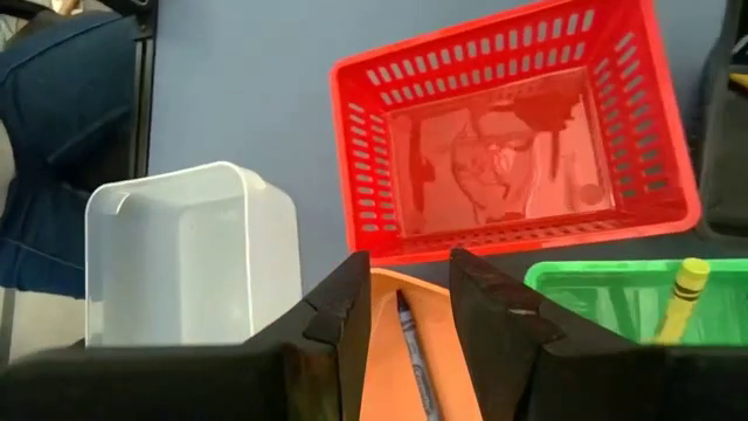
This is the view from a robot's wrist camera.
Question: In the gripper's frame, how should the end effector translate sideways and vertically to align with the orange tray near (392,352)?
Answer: 0.2 centimeters to the right; 11.2 centimeters down

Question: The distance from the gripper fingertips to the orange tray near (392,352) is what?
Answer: 14.6 centimeters

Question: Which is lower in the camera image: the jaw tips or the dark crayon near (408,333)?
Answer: the dark crayon near (408,333)

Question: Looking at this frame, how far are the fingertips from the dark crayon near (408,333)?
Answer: 13.4 centimeters

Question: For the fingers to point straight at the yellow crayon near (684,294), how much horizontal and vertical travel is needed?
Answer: 11.1 centimeters to the right; 2.7 centimeters down

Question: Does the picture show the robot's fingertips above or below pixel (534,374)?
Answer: above

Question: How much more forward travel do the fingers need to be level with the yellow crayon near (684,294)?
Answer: 3.0 centimeters

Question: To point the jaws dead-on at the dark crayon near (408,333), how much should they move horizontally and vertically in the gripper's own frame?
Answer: 1.1 centimeters to the right; 9.6 centimeters down

